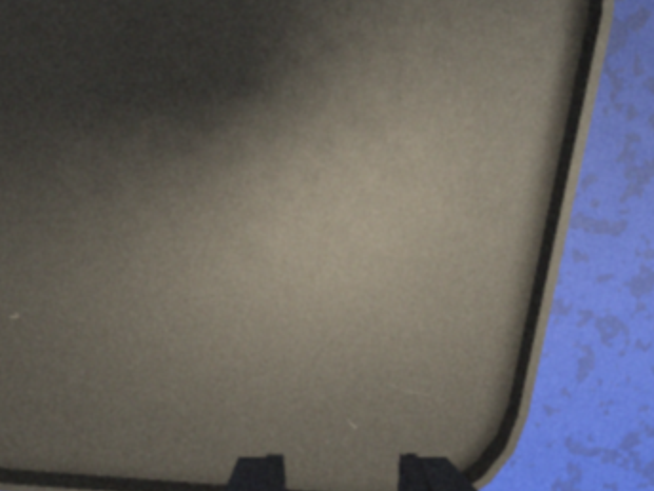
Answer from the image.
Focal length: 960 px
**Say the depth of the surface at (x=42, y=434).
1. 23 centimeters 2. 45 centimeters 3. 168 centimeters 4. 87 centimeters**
1

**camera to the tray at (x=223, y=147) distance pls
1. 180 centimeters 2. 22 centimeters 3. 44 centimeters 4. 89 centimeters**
2

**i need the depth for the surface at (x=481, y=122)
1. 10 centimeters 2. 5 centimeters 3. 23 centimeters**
3

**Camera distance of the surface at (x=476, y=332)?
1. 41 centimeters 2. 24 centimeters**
2

